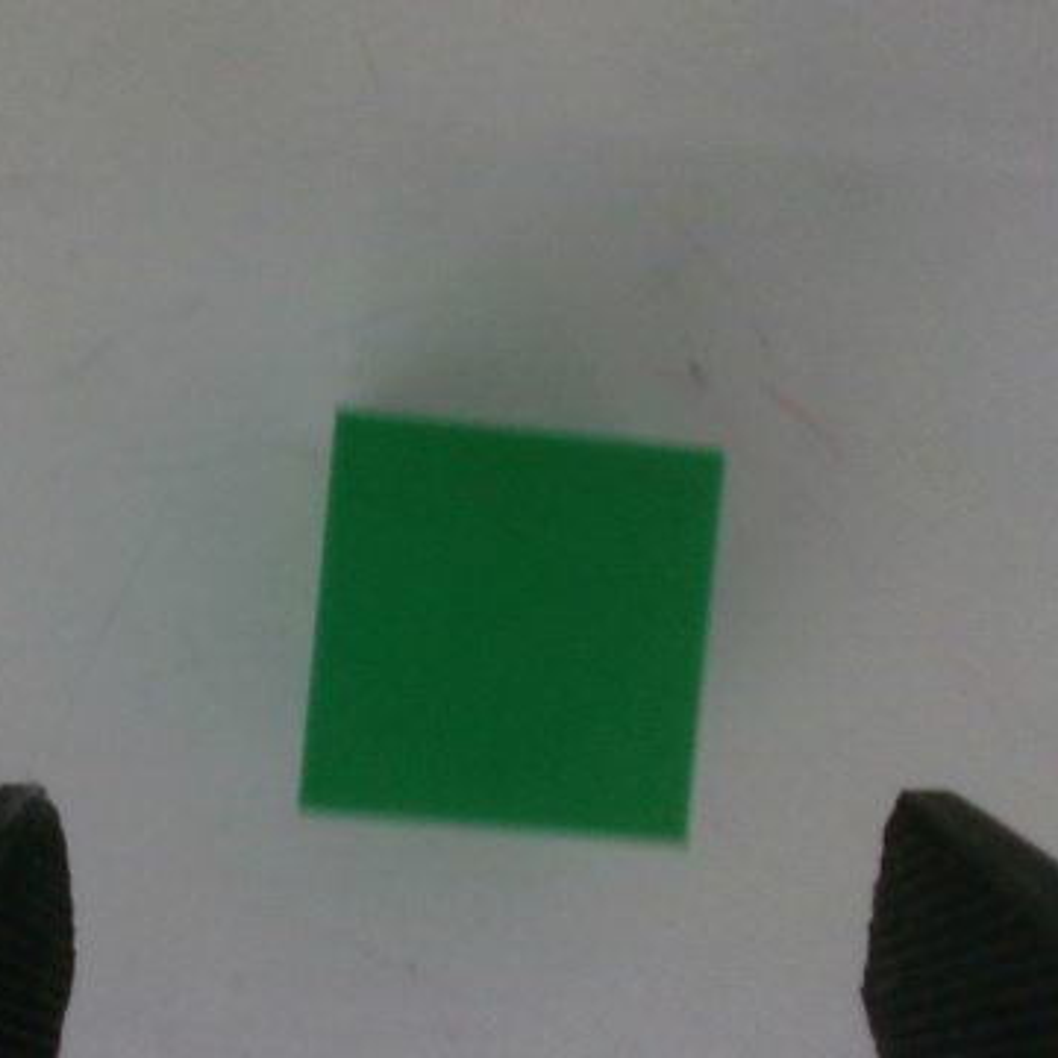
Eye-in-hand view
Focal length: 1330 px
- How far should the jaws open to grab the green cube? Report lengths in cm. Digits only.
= 5.3
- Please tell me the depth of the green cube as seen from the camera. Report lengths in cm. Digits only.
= 16.7
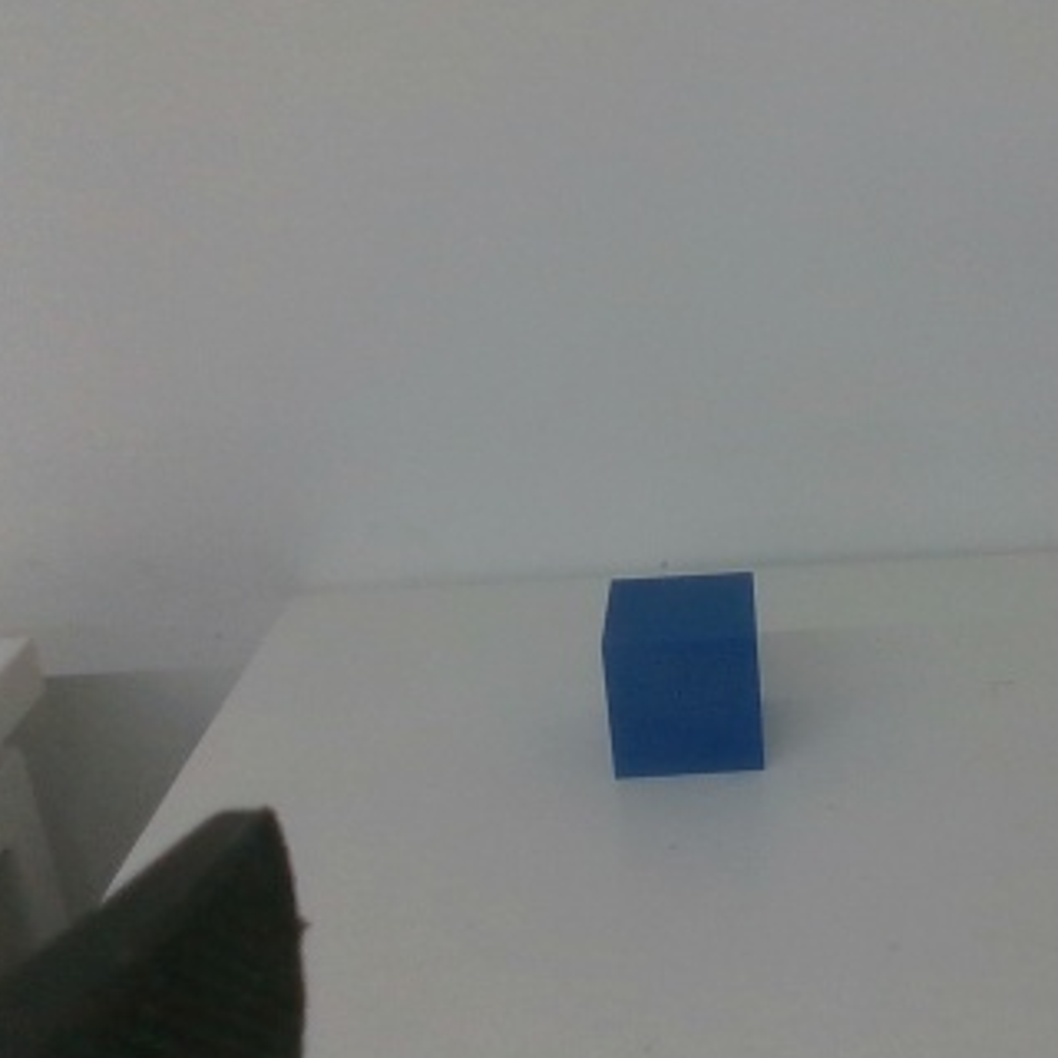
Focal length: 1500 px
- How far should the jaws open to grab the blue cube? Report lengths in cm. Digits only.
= 5.0
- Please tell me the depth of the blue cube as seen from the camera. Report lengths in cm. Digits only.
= 49.3
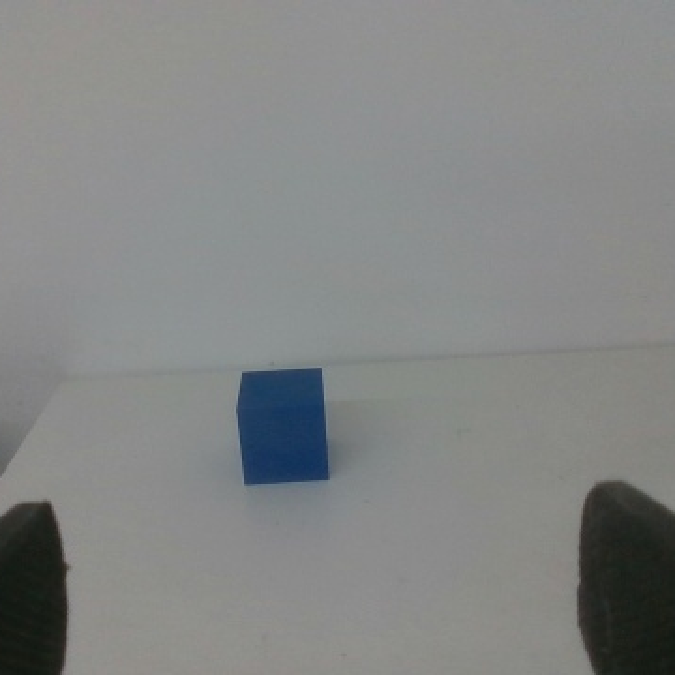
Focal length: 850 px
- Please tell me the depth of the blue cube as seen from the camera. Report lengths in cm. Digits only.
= 49.4
